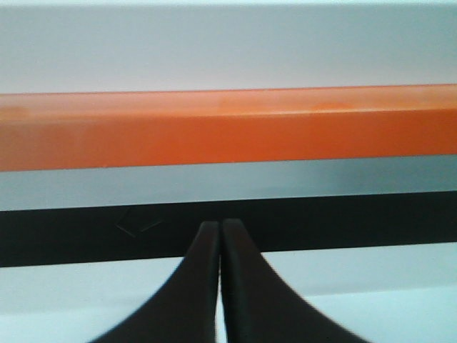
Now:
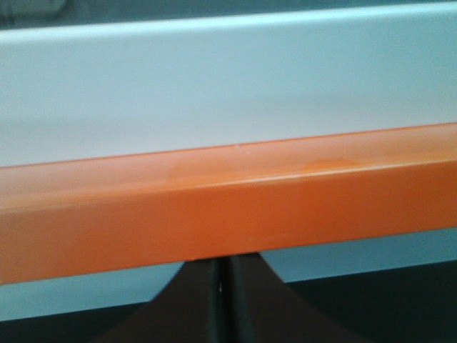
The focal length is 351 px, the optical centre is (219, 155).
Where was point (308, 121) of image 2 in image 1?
[322, 73]
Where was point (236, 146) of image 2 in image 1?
[267, 88]
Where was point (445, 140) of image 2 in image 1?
[421, 93]
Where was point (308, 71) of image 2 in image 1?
[327, 34]
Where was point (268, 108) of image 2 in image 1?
[294, 60]
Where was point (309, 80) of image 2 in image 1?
[327, 41]
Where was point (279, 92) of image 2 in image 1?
[303, 49]
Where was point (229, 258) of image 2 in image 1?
on the gripper
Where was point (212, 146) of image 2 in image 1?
[248, 87]
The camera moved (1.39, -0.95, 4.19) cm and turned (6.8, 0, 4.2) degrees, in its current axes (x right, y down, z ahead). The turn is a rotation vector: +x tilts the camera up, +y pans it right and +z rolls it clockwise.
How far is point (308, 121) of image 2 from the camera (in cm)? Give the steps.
Match in image 1: (322, 73)
Lens distortion: small
Corrected for the turn = (322, 73) rotated by (-6.8, 0, -4.2) degrees = (315, 109)
Shift in y = 109 − 121 = -12 px
Pixels from centre = 109 − 155 = -46 px
Depth = (focal length × move down − pixels from centre × move ahead) / shift = (351 × (-0.95) − (-46) × 4.19) / (-12) = (-333.45 − (-192.74)) / (-12) = -140.71 / (-12) = 11.7 cm
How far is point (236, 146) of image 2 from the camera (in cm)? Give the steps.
Match in image 1: (267, 88)
Lens distortion: small
Corrected for the turn = (267, 88) rotated by (-6.8, 0, -4.2) degrees = (263, 127)
Shift in x = 263 − 236 = 27 px
Pixels from centre = 263 − 219 = 44 px
Depth = (focal length × move right − pixels from centre × move ahead) / shift = (351 × 1.39 − 44 × 4.19) / 27 = (487.89 − 184.36) / 27 = 303.53 / 27 = 11.2 cm
